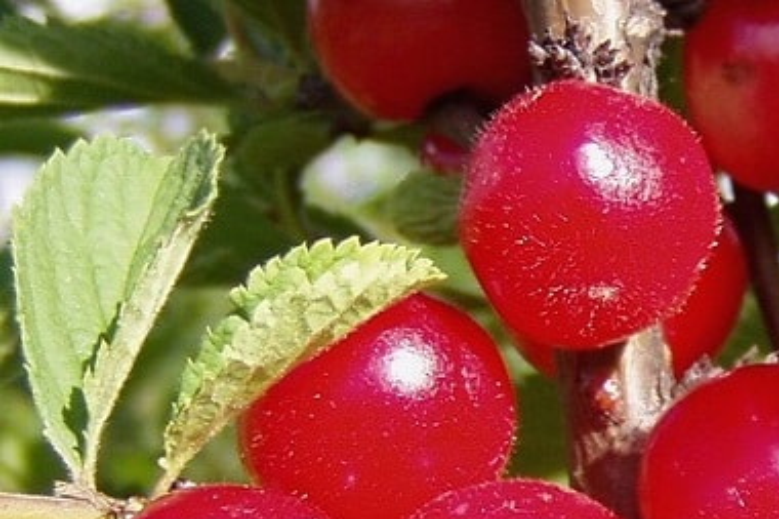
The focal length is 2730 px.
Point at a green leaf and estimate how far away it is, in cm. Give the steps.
Position in the image: (99, 275)
Edge pixels: (58, 452), (140, 148)
Size in the image = √((140 - 58)² + (452 - 148)²) = 315 px
Real size ≈ 1.7 cm
Depth = focal length · real size / size in the image = 2730 · 1.7 / 315 = 14.7 cm
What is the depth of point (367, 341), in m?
0.135
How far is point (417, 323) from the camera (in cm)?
13.6
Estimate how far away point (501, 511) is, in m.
0.132
